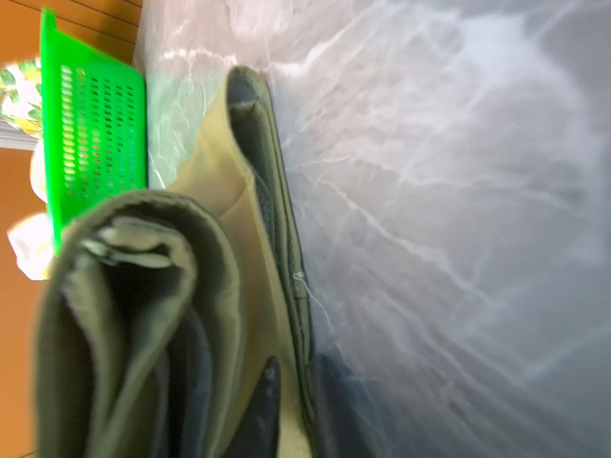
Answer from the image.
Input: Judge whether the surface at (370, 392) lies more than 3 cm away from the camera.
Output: yes
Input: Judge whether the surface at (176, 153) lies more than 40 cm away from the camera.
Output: no
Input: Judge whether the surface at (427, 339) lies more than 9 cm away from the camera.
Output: no
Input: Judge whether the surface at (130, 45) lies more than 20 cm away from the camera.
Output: yes
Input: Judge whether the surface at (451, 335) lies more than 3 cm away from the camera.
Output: yes
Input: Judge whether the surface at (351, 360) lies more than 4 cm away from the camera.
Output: yes
